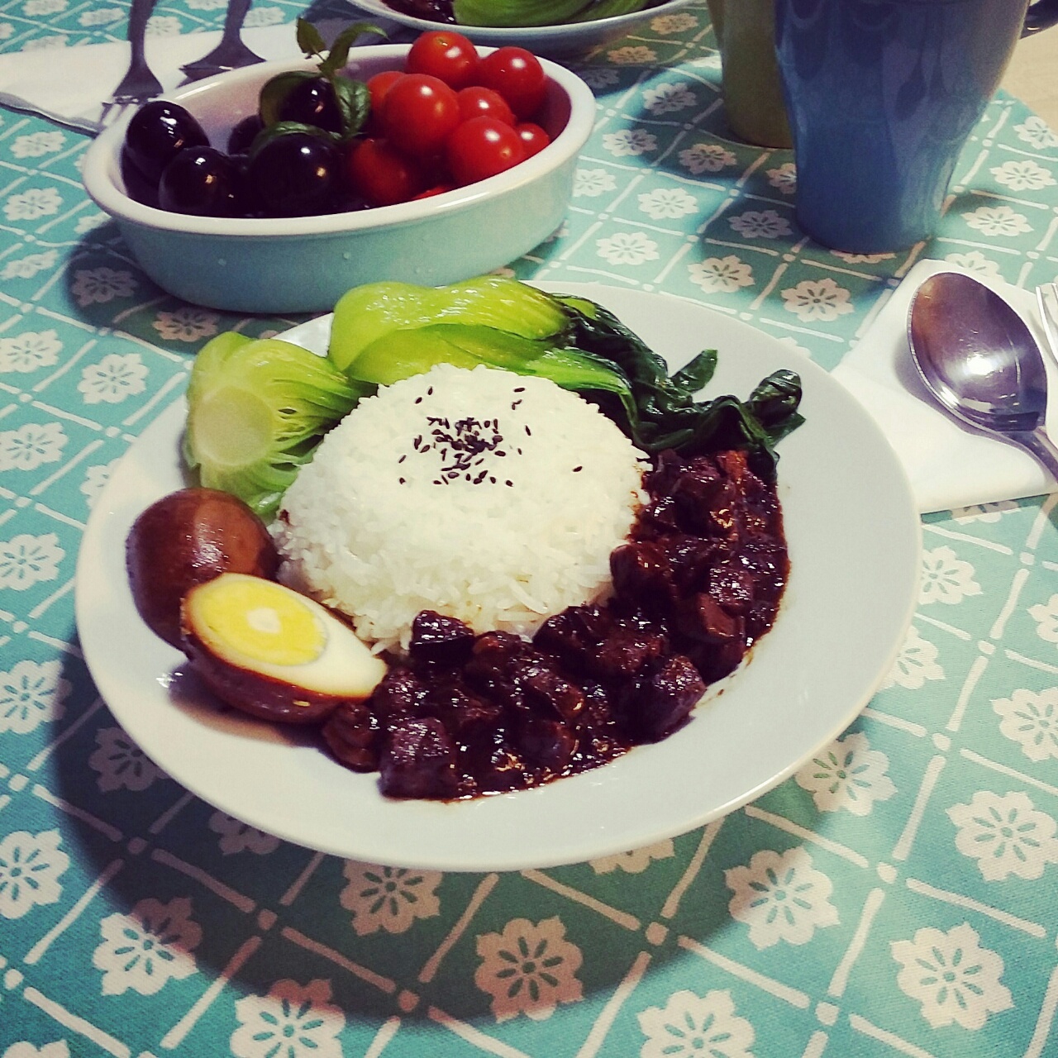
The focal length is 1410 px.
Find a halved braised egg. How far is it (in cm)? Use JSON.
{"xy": [273, 650], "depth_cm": 39.0}
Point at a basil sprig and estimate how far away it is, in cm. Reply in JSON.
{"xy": [325, 70], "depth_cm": 57.9}
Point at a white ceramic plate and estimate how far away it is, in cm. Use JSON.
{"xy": [622, 792], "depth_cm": 36.6}
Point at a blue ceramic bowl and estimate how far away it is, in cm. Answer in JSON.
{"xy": [342, 239], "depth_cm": 51.2}
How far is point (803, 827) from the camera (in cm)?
39.2
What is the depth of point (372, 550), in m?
0.440
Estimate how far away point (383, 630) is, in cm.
42.6
